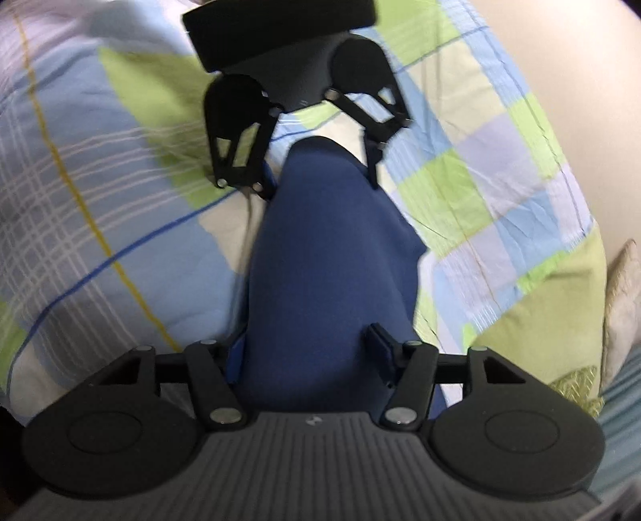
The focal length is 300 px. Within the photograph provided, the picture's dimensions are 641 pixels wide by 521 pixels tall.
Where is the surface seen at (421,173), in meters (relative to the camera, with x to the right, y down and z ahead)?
(0.198, -0.181, 0.539)

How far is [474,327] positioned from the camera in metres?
0.63

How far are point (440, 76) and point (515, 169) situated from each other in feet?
0.79

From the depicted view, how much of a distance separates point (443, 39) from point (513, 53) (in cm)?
17.3

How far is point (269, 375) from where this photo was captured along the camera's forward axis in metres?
0.11

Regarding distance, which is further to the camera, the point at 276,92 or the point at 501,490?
the point at 276,92

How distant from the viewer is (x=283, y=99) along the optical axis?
0.16 meters

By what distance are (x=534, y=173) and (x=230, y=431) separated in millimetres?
684

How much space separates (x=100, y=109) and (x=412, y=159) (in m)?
0.53

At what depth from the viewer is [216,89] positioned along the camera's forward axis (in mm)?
148

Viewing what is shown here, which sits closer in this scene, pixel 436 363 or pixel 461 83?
pixel 436 363

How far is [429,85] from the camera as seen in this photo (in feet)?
1.52

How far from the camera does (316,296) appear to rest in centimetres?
14.3

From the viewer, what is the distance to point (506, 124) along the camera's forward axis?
0.47 m

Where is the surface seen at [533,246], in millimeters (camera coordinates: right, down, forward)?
(475, -45, 543)

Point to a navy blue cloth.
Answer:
(329,248)

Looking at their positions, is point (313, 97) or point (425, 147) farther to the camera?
point (425, 147)

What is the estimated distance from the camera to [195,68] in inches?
7.59
